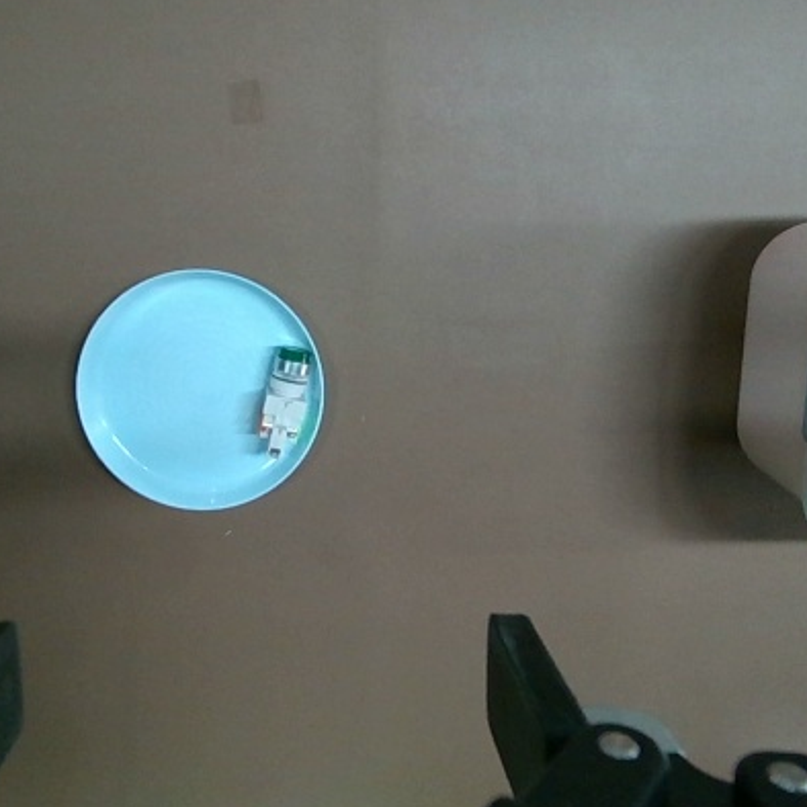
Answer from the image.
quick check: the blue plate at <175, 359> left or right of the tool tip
Left.
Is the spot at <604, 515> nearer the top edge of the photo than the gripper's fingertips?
Yes.
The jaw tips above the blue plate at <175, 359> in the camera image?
No.
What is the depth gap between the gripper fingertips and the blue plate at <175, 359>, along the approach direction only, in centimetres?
43.9 centimetres.
